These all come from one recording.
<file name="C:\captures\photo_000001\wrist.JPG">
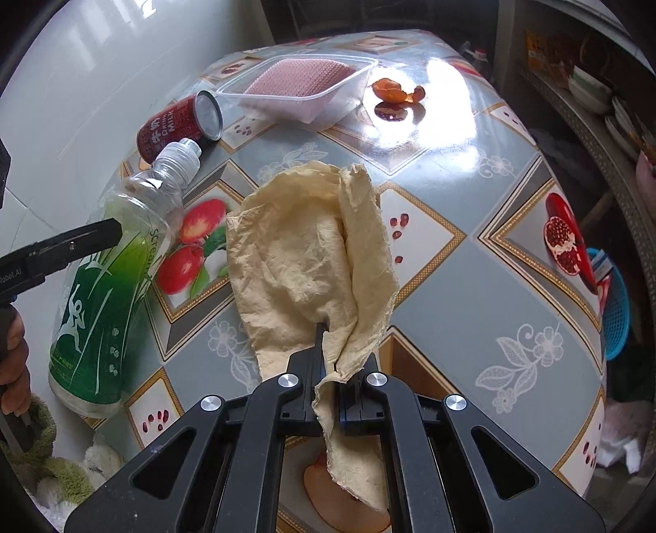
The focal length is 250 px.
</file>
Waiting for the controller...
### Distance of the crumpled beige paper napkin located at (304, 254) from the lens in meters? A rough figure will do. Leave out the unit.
0.12

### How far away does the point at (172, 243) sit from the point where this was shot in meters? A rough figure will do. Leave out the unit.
0.16

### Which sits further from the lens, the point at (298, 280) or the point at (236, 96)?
point at (236, 96)

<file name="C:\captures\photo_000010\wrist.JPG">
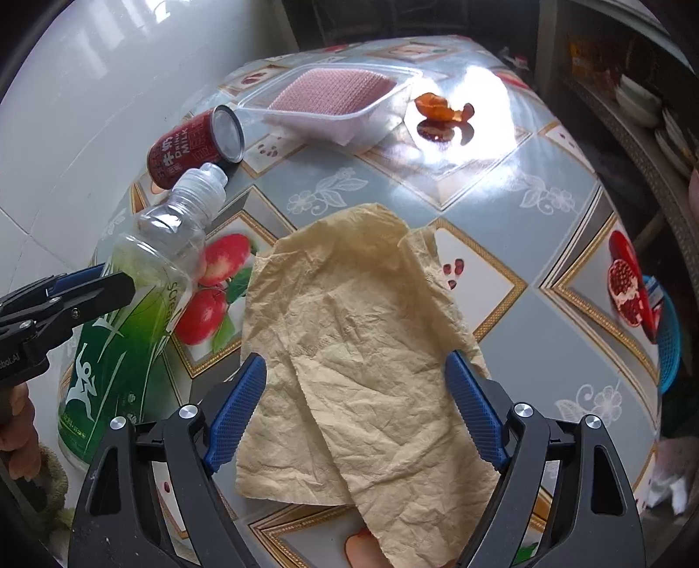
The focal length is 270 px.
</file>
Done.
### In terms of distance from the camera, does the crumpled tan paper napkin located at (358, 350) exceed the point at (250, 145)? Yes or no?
no

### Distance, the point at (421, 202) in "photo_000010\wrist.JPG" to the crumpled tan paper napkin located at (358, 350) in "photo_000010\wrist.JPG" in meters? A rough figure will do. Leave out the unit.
0.09

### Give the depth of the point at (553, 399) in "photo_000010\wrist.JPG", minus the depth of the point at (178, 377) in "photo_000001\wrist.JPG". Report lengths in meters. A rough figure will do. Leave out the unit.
-0.03

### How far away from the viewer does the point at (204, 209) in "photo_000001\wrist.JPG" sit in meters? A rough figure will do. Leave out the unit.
0.18

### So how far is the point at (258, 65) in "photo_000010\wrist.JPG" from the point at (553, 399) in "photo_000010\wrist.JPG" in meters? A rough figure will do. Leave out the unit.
0.69

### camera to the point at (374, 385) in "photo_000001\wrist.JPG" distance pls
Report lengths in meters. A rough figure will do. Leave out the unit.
0.08

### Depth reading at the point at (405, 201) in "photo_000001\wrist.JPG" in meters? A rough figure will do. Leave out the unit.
0.15

